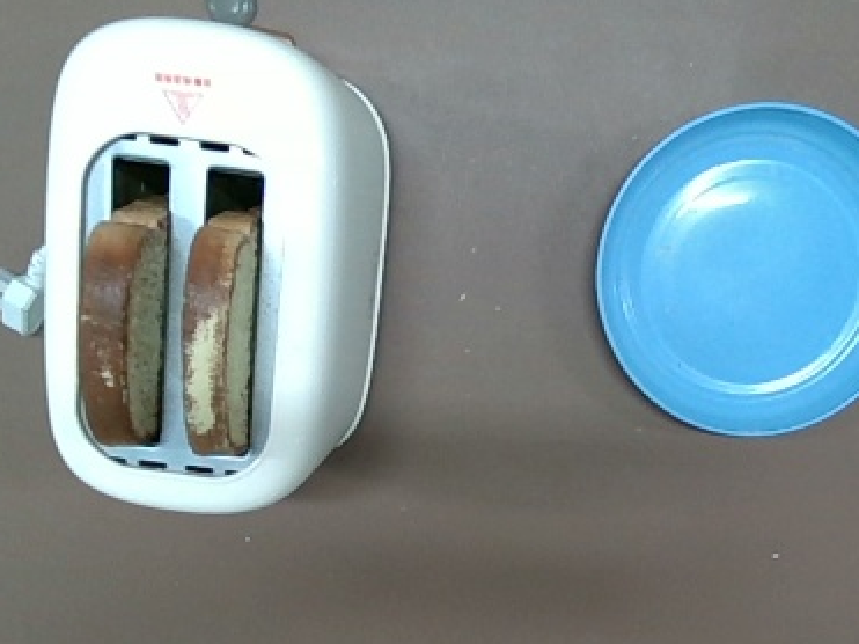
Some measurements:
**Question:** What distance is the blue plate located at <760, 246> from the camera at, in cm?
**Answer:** 54.8 centimeters

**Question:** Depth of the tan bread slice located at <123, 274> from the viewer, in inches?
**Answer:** 14.2 inches

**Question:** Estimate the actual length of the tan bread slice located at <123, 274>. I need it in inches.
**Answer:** 4.0 inches

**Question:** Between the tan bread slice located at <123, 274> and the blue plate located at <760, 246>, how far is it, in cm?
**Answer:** 36.3 centimeters

